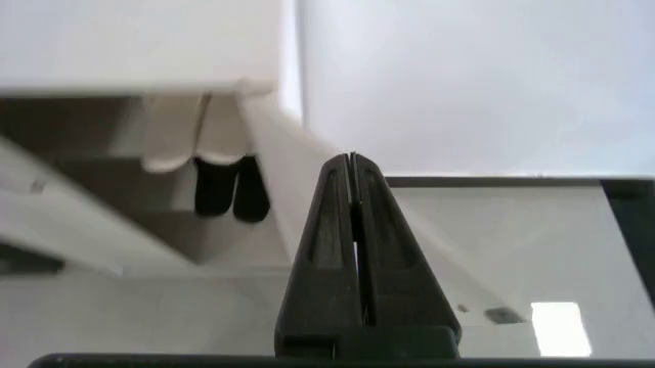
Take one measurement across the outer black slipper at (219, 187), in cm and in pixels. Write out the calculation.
True span ≈ 7.5 cm
Edge pixels: (197, 187), (233, 187)
Span in the image = 233 − 197 = 36 px
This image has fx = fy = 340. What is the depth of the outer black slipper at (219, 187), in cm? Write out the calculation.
Distance = focal length × true span ÷ span in the image = 340 × 7.5 ÷ 36 = 70.8 cm
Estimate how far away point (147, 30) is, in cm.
28.0
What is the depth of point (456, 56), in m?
0.635
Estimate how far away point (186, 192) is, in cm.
69.4
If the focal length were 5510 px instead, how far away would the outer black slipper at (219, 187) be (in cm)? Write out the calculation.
Distance = focal length × true span ÷ span in the image = 5510 × 7.5 ÷ 36 = 1147.9 cm
